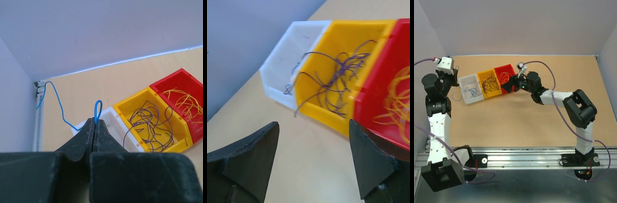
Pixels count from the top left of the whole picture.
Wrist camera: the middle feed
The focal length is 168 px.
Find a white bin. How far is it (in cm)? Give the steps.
Position in the image: (274, 80)
Edges: (273, 99), (305, 21)
Size in the image = √((305 − 273)² + (99 − 21)²) = 84 px
Physical size ≈ 18.8 cm
Depth = focal length × physical size / size in the image = 168 × 18.8 / 84 = 37.6 cm
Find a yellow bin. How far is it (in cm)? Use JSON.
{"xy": [322, 118], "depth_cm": 27.7}
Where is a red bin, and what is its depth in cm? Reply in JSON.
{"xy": [386, 46], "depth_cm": 22.9}
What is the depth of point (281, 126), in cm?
36.4
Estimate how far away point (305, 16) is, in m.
0.55
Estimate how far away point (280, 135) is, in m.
0.35
